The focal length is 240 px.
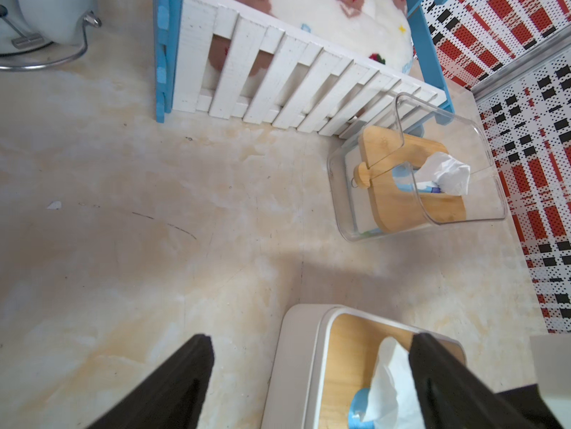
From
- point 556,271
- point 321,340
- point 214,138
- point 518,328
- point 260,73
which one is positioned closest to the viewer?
point 321,340

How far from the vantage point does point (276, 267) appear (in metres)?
0.23

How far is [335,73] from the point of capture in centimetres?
20.4

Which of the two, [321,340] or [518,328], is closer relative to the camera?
[321,340]

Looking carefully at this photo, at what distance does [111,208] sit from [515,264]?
695 millimetres

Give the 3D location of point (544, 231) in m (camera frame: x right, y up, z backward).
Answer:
(0.629, -0.040, -0.520)

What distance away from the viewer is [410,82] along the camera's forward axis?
0.23 meters

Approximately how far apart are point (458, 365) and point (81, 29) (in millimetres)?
270

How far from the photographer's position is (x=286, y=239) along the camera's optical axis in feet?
0.79

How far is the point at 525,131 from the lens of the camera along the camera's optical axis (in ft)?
1.81

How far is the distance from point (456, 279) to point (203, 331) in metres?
0.37

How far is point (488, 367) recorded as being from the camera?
341mm

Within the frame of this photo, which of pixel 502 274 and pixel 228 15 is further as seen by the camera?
pixel 502 274

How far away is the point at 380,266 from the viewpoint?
0.949ft

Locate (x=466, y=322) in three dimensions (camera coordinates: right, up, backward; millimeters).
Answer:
(280, -156, -344)

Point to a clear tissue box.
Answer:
(482, 148)

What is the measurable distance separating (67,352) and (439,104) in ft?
1.26

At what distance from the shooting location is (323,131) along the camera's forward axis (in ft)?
0.94
